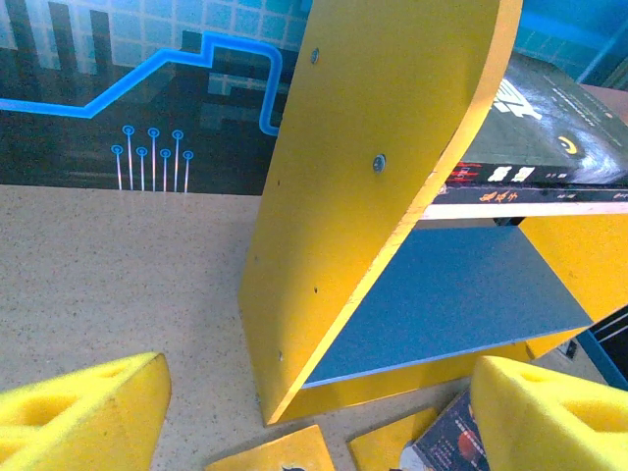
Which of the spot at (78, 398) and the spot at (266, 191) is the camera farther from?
The spot at (266, 191).
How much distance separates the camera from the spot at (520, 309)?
556 millimeters.
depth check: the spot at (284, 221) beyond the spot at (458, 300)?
No.
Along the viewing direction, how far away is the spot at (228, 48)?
539 millimeters.
